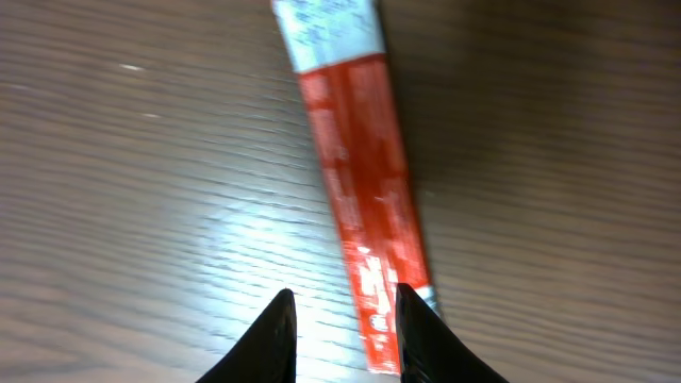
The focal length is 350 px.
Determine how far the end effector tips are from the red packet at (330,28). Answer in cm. about 8.7 cm
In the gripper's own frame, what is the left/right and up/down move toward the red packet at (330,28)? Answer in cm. 0.2 cm left, then 7.2 cm up
